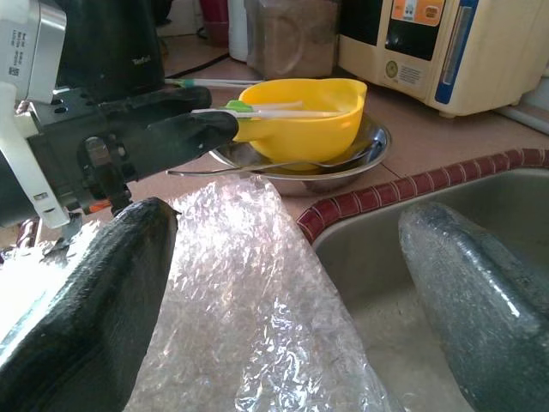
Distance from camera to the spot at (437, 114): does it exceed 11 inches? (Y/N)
Y

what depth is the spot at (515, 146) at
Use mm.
Close to 345 millimetres.

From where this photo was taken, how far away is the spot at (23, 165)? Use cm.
Maybe 15.3 centimetres.

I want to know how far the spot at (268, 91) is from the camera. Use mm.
About 325 millimetres.

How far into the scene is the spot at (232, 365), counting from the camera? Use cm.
Its depth is about 13.7 centimetres.

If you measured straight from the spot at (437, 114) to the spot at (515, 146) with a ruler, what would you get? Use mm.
Around 92 millimetres, point to point.

